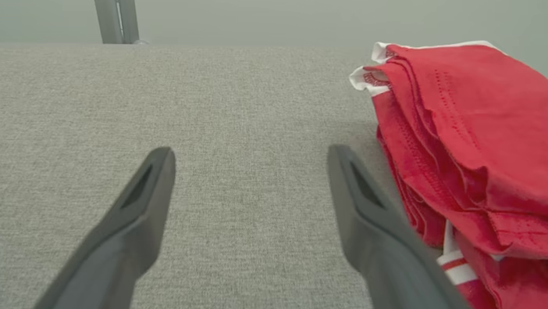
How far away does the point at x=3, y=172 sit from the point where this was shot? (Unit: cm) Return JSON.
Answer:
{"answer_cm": 23.6}
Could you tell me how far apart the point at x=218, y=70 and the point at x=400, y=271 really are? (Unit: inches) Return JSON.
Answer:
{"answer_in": 12.9}
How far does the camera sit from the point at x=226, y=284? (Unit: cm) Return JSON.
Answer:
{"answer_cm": 19.8}
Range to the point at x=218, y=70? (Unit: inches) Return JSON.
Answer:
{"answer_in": 14.8}
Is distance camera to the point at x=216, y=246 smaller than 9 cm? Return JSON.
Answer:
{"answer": false}
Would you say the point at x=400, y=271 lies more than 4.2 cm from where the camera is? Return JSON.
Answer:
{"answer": true}
